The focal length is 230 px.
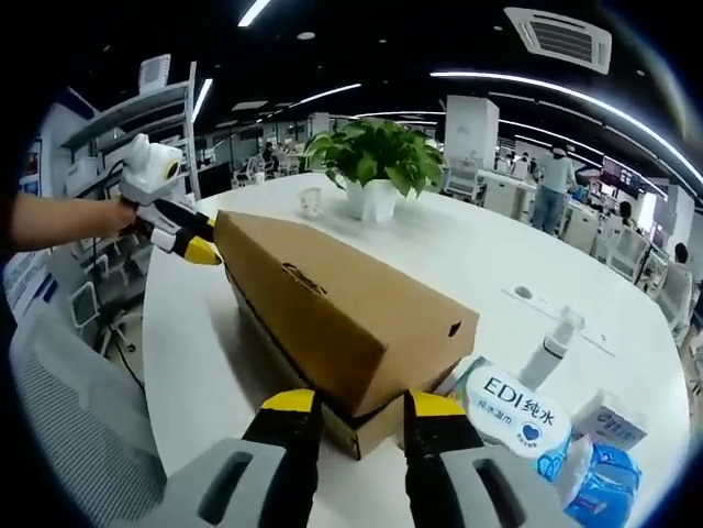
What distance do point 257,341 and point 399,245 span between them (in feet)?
1.21

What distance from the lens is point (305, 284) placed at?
0.357 ft

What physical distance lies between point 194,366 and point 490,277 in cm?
52.9

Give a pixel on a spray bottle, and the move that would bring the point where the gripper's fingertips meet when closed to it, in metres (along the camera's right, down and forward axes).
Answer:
[549,347], offset (0.169, 0.006, 0.037)

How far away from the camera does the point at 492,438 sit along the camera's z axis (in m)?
0.12

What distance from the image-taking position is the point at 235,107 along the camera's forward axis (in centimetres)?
399.3

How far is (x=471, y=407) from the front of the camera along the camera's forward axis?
0.15m

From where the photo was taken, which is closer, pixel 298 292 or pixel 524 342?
pixel 298 292

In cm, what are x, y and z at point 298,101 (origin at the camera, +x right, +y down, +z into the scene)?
(-175.3, -486.4, 462.9)

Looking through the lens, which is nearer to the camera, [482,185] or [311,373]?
[311,373]

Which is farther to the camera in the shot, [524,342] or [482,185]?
[482,185]

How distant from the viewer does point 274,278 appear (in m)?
0.13

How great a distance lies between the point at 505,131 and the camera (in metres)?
4.36

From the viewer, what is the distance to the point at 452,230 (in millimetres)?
630

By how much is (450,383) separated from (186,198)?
1.49 meters

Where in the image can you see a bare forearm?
[66,220]

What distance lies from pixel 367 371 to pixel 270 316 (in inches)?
2.97

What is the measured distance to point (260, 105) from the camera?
432.8 centimetres

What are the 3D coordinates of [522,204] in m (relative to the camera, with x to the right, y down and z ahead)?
(2.180, -1.087, 2.510)
